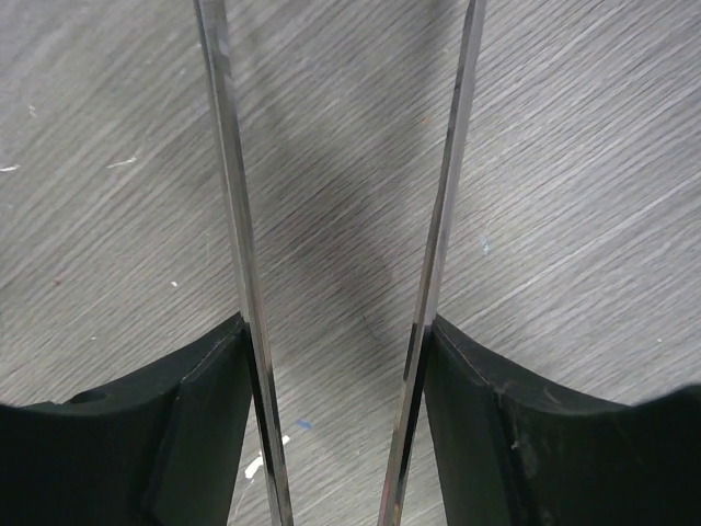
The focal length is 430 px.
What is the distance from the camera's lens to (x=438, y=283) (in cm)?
17.8

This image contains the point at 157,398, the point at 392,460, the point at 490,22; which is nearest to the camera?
the point at 157,398

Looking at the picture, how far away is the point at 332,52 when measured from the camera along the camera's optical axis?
0.159 metres

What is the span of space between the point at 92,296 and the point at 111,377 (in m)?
0.039

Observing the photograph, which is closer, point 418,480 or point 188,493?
point 188,493

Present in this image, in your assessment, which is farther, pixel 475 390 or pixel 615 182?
pixel 615 182

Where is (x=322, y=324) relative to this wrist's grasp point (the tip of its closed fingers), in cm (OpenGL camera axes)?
(-0.7, -0.7, -3.5)

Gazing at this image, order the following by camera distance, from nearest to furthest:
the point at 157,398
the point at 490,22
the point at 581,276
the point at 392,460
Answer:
the point at 157,398 → the point at 490,22 → the point at 581,276 → the point at 392,460

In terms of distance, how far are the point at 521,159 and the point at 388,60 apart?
63 mm

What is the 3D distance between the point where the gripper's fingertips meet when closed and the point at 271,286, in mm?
44

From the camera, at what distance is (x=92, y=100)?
16.7 centimetres

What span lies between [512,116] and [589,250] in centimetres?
6.2

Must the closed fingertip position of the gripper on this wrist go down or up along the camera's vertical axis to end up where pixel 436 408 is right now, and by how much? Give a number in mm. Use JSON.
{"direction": "down", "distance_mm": 22}

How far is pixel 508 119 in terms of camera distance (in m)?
0.162

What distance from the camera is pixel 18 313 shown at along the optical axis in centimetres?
19.0

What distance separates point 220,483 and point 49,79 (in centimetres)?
16.3

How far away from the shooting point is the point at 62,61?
0.164 metres

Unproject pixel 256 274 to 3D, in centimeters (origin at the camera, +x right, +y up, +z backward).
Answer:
(-3.7, -0.3, -18.0)

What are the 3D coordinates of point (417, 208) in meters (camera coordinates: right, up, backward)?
(0.029, 0.024, -0.171)

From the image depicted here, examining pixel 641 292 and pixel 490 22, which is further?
pixel 641 292

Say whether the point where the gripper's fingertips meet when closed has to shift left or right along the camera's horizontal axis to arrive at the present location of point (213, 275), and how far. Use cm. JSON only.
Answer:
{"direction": "left", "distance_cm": 5.3}

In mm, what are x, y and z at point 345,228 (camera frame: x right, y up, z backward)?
(0, 16, -174)

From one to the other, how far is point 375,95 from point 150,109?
8.7cm

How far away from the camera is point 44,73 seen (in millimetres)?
165

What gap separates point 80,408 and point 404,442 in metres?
0.154

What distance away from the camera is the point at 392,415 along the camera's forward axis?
194 mm

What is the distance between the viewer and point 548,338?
0.182 meters
